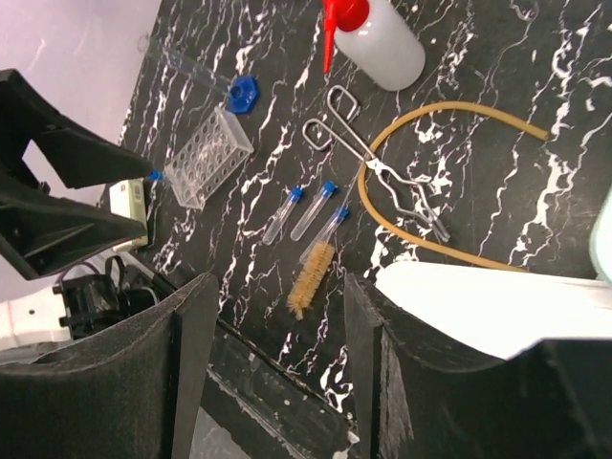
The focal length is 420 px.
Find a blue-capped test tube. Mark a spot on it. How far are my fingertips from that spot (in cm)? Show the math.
Where the fingertips would meet: at (278, 283), depth ≈ 14.9 cm
Blue-capped test tube: at (295, 195), depth ≈ 52.0 cm
Forward = object depth − fingertip depth = 52.0 − 14.9 = 37.1 cm
Right of the fingertips ≈ 0.2 cm
Down from the fingertips ≈ -6.5 cm
Distance = √(forward² + right² + down²) = √(37.1² + 0.2² + (-6.5)²) = 37.7 cm
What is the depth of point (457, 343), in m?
0.08
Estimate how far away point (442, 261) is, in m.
0.41
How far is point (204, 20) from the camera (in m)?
0.66
